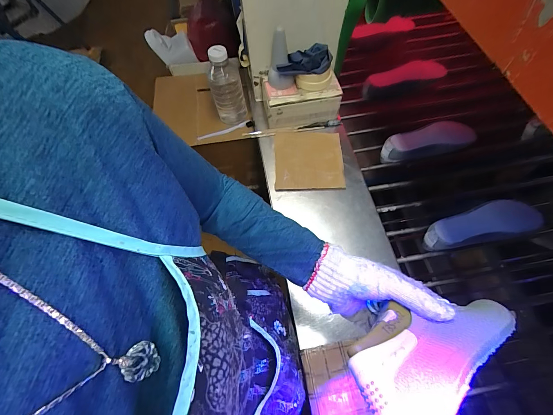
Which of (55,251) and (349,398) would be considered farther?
(349,398)

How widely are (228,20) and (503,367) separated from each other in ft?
4.776

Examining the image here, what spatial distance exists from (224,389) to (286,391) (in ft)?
0.777

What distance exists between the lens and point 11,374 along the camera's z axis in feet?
0.366

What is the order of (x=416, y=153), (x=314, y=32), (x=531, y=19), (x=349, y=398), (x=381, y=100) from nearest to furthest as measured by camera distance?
(x=531, y=19)
(x=349, y=398)
(x=416, y=153)
(x=314, y=32)
(x=381, y=100)

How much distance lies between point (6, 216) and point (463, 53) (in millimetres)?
1256

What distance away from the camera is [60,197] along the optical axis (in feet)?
0.460

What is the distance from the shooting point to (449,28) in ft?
3.269

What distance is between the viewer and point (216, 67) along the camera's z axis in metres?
0.755

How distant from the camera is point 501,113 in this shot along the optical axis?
94.2cm

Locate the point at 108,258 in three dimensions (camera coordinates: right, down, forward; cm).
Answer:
(-9.6, 2.9, 15.9)

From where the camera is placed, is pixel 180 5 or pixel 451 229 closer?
pixel 451 229

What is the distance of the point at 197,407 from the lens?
153mm

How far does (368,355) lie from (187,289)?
6.09 inches

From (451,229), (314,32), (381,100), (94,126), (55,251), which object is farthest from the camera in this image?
(381,100)

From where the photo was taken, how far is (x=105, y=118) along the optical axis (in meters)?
0.159

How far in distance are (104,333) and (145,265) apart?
43 millimetres

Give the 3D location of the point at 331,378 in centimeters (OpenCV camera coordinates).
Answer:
(9.6, 29.7, 48.3)

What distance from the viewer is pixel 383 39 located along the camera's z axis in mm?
1028

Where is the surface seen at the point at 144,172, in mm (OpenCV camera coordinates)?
(-87, -23, 183)

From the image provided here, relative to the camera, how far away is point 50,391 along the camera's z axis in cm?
12.1

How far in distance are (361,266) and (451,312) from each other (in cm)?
9.1

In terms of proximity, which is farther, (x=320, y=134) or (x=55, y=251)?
(x=320, y=134)
